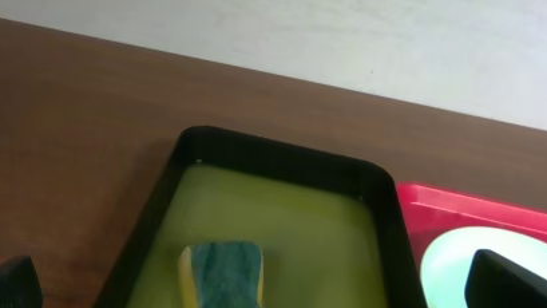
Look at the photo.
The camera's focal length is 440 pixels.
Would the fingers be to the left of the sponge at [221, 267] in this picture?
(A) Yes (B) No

(B)

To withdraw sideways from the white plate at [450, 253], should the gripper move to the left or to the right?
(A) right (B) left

(B)

